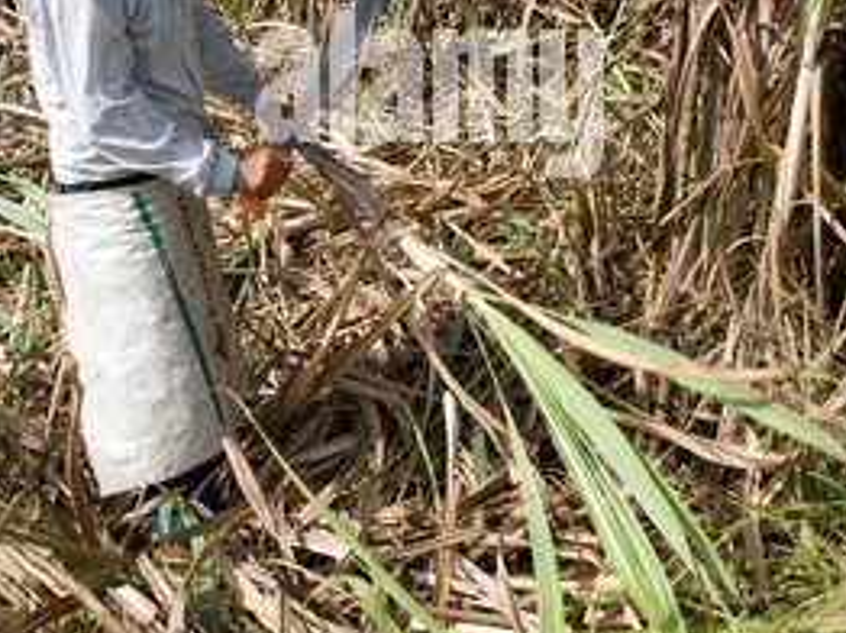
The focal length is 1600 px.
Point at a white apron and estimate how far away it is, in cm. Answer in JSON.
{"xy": [146, 331], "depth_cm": 327.8}
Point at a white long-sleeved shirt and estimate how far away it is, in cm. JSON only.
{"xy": [124, 62], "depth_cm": 313.8}
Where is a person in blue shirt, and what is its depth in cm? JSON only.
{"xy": [143, 143], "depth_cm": 314.5}
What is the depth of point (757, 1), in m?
2.943
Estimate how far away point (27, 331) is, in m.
3.765
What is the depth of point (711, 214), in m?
3.088
